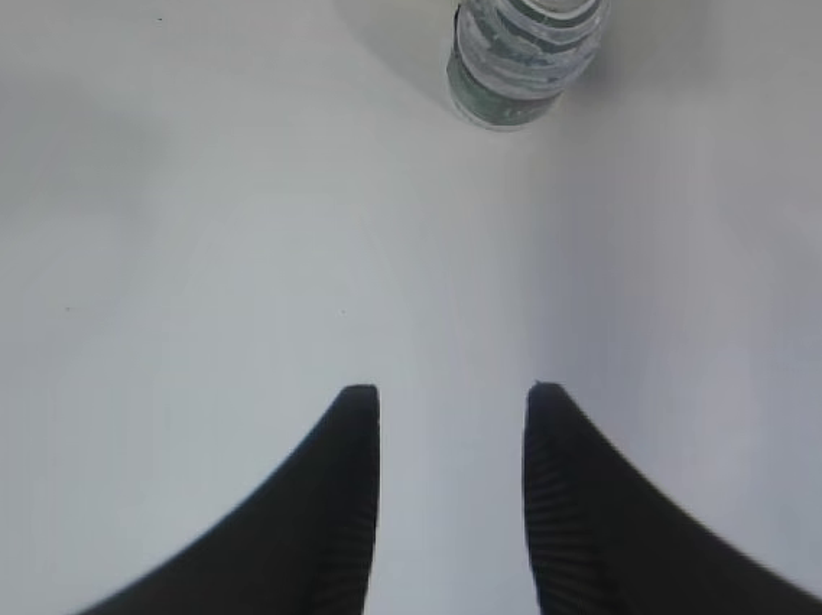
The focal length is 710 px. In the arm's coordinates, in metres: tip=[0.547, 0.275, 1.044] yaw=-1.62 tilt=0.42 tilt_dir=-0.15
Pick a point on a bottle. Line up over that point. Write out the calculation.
Bottle: at (533, 12)
Where the gripper would land: (422, 337)
Offset right in the image ≈ 0.035 m
Offset up in the image ≈ 0.126 m
Image right, in the arm's axes = (cos(yaw), sin(yaw)) = (cos(-1.62), sin(-1.62)) = (-0.049, -0.999)
Image up, in the arm's axes = (-sin(yaw), cos(yaw)) = (0.999, -0.049)
Move = offset right × image right + offset up × image up = 0.035 × (-0.049, -0.999) + 0.126 × (0.999, -0.049) = (0.124, -0.041) m
Target = tip + move = (0.547, 0.275) + (0.124, -0.041) = (0.671, 0.234) m
Length of the move = √(0.124² + (-0.041)²) = 0.131 m
Lined up before the move (within 0.02 m)? 0.131 ≥ 0.02, so no
